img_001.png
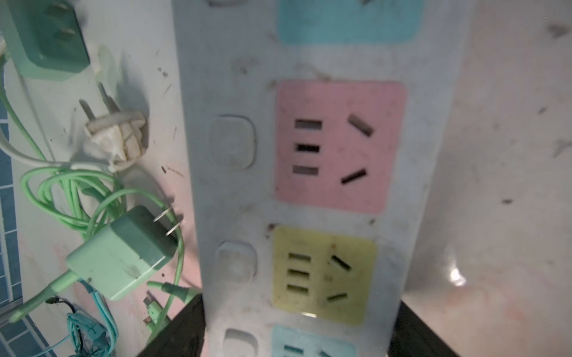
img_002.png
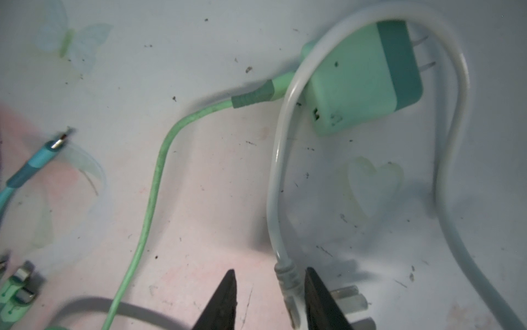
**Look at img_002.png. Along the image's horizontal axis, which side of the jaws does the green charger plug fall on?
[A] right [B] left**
A

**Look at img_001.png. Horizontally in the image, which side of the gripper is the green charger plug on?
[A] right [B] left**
B

